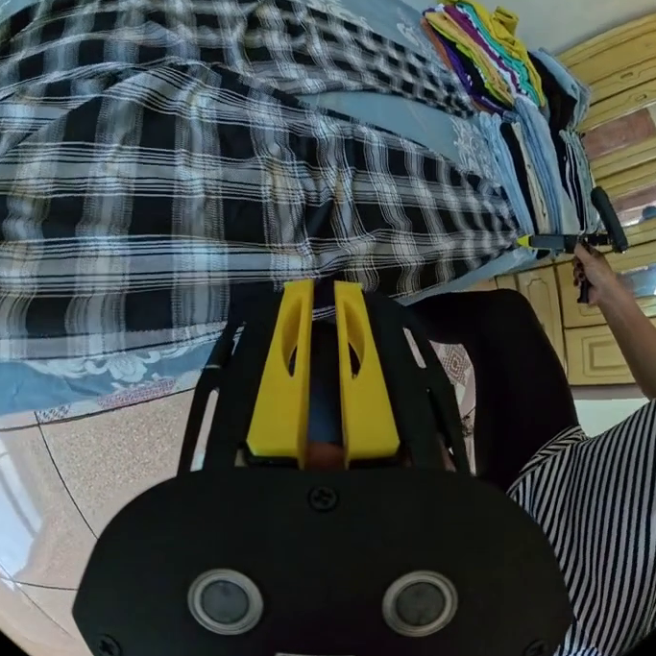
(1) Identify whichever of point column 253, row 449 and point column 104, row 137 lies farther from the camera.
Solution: point column 104, row 137
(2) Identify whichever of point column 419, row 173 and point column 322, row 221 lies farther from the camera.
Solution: point column 419, row 173
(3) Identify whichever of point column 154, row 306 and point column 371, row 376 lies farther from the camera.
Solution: point column 154, row 306
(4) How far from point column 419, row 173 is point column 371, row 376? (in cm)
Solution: 35.0
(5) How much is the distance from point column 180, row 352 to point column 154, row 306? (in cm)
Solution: 3.5
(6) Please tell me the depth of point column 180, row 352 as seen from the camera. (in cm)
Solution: 16.6
